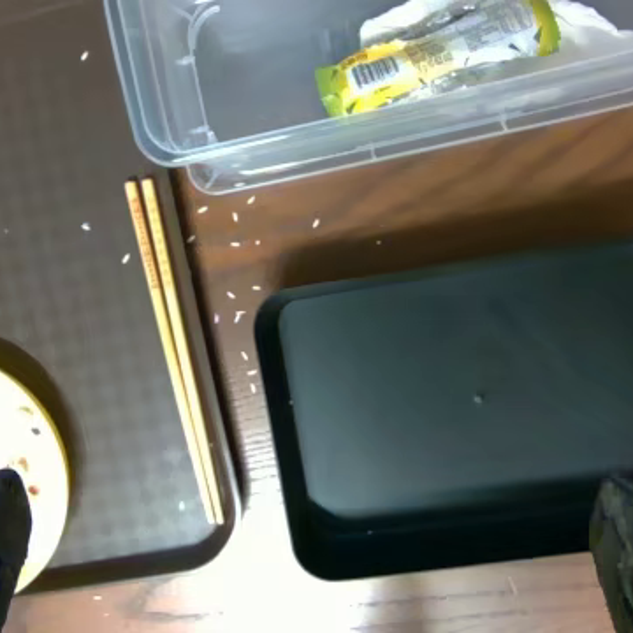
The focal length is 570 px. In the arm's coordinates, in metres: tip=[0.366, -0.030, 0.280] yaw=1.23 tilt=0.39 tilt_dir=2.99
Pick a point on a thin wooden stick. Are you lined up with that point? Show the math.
Thin wooden stick: at (129, 185)
Going straight down, the gripper lands at: (338, 345)
Gap right in the image ~ -0.140 m
Gap up in the image ~ 0.106 m
Image right, in the arm's axes = (cos(yaw), sin(yaw)) = (cos(1.23), sin(1.23)) = (0.334, 0.942)
Image up, in the arm's axes = (-sin(yaw), cos(yaw)) = (-0.942, 0.334)
Move = gap right * image right + gap up * image up = -0.140 * (0.334, 0.942) + 0.106 * (-0.942, 0.334) = (-0.147, -0.096) m
Goal = tip + move = (0.366, -0.030) + (-0.147, -0.096) = (0.219, -0.126) m
Distance to move = sqrt((-0.147)**2 + (-0.096)**2) = 0.176 m
Lined up (within 0.02 m)? 0.176 >= 0.02, so no
